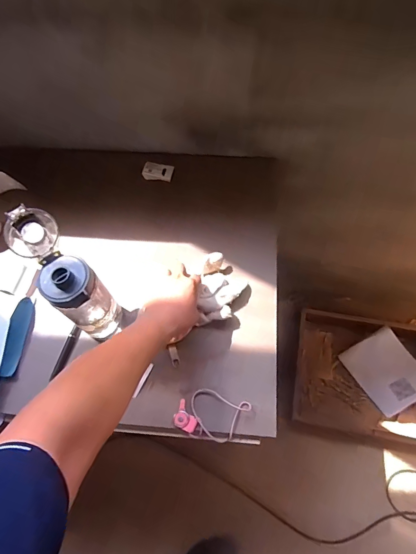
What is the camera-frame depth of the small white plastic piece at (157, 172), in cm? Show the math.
Edge pixels: (141, 170), (172, 175)
Physical size parallel to the image plane ≈ 6.7 cm
Apparent size = √((172 − 141)² + (175 − 170)²) = 31 px
Focal length ≈ 360 px
Distance = focal length × physical size ÷ apparent size = 360 × 6.7 ÷ 31 = 77.8 cm
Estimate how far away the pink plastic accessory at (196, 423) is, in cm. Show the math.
Edge pixels: (173, 421), (252, 406)
Physical size parallel to the image plane ≈ 12.9 cm
Apparent size = √((252 − 173)² + (421 − 406)²) = 80 px
Distance = focal length × physical size ÷ apparent size = 360 × 12.9 ÷ 80 = 58.0 cm
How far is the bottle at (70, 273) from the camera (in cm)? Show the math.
Edge pixels: (12, 210), (109, 338)
Physical size parallel to the image plane ≈ 24.6 cm
Apparent size = √((109 − 12)² + (338 − 210)²) = 161 px
Distance = focal length × physical size ÷ apparent size = 360 × 24.6 ÷ 161 = 55.0 cm
